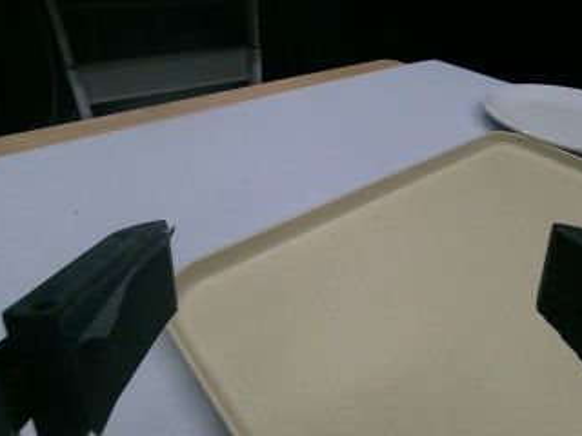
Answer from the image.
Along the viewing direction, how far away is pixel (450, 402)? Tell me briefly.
The camera sees pixel (450, 402) at a depth of 181 millimetres.
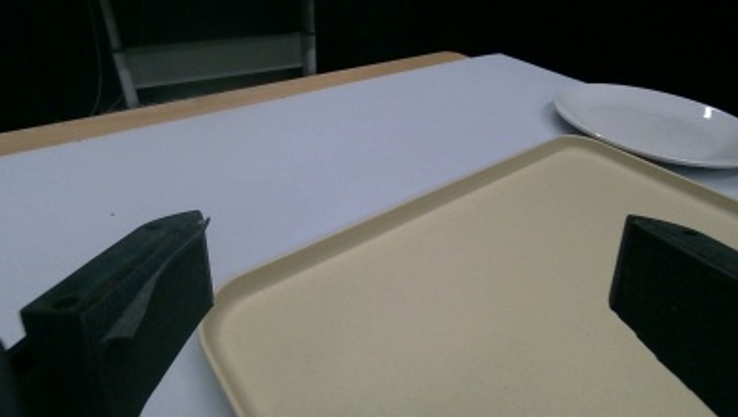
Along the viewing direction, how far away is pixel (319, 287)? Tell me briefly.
The camera sees pixel (319, 287) at a depth of 238 millimetres.
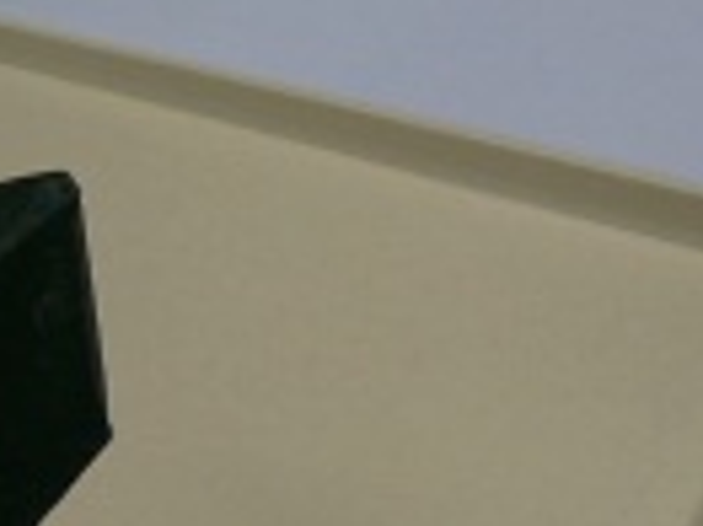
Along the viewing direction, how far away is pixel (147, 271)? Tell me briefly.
The camera sees pixel (147, 271) at a depth of 311 millimetres.
